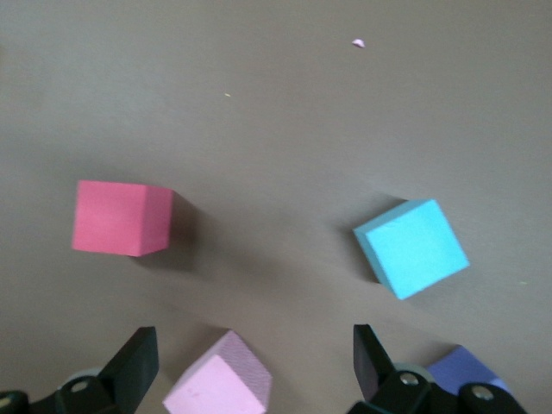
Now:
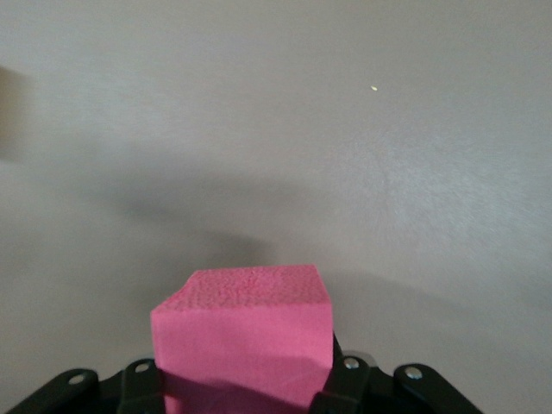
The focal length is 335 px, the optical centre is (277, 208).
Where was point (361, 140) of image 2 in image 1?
[214, 126]
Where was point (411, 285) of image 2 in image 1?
[231, 229]
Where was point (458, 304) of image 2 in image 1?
[260, 247]
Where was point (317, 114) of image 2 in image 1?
[188, 105]
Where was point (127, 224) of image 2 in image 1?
[48, 159]
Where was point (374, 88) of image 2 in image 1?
[227, 94]
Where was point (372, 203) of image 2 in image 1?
[214, 170]
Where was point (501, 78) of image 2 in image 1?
[307, 102]
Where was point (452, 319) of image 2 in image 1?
[254, 257]
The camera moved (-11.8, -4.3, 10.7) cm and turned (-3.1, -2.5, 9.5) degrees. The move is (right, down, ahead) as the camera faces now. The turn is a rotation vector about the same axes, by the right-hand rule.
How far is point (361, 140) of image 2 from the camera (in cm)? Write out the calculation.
Match in image 1: (214, 126)
Lens distortion: small
Without the rotation = (214, 126) rotated by (3.1, 2.5, -9.5) degrees = (214, 118)
Parallax in x = 214 - 361 = -147 px
Pixels from centre = 214 - 277 = -63 px
Depth = (focal length * move right - pixels from centre * move ahead) / parallax = (335 * (-11.8) - (-63) * 10.7) / (-147) = (-3953 - (-674.1)) / (-147) = -3278.9 / (-147) = 22.3 cm
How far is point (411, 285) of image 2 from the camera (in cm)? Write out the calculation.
Match in image 1: (231, 229)
Lens distortion: small
Without the rotation = (231, 229) rotated by (3.1, 2.5, -9.5) degrees = (248, 217)
Parallax in x = 248 - 411 = -163 px
Pixels from centre = 248 - 277 = -29 px
Depth = (focal length * move right - pixels from centre * move ahead) / parallax = (335 * (-11.8) - (-29) * 10.7) / (-163) = (-3953 - (-310.3)) / (-163) = -3642.7 / (-163) = 22.3 cm
